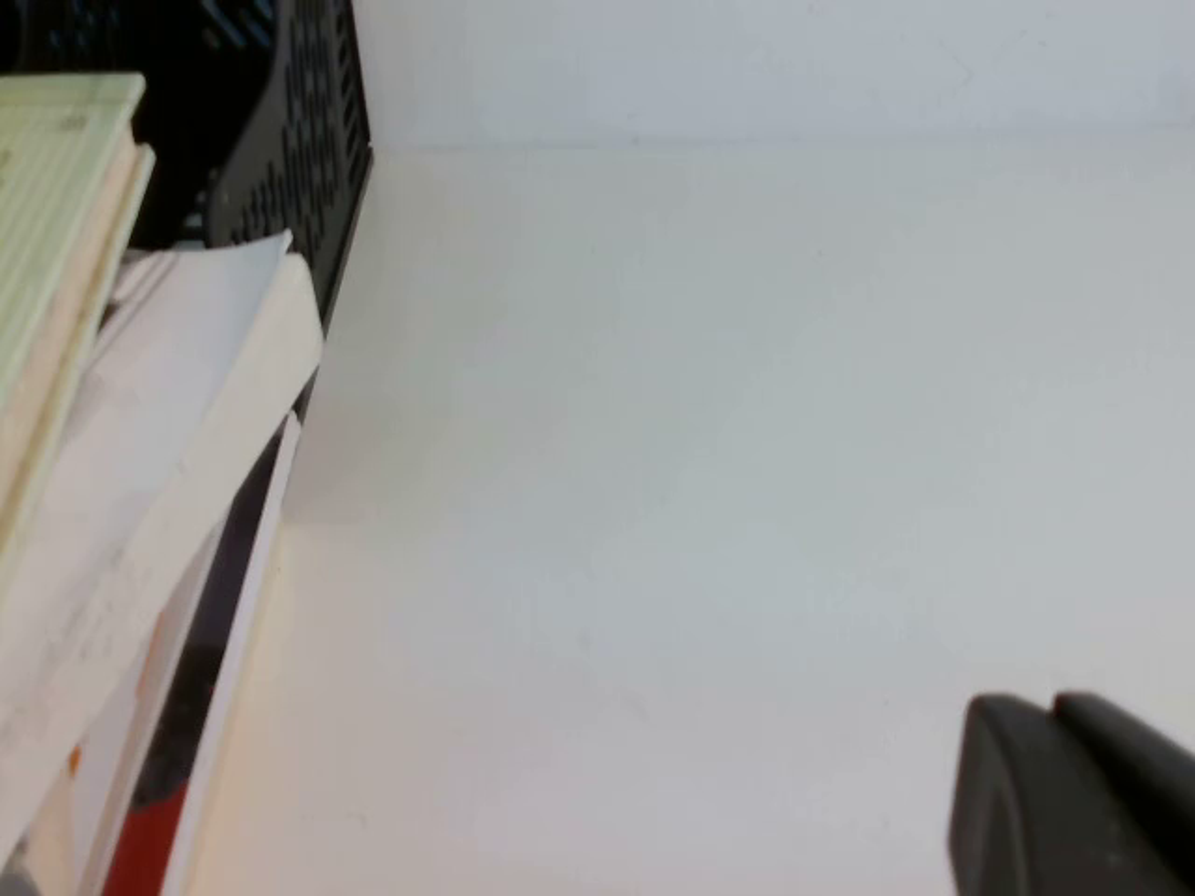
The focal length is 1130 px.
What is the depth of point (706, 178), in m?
0.528
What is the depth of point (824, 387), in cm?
41.0
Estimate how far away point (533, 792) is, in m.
0.283
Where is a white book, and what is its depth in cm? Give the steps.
Pixel: (196, 381)
Edge pixels: (47, 485), (184, 570)
Size in the image = sqrt((184 - 47)^2 + (570 - 485)^2) = 161 px
Physical size ≈ 2.6 cm
Distance = focal length * physical size / size in the image = 1130 * 2.6 / 161 = 18.2 cm
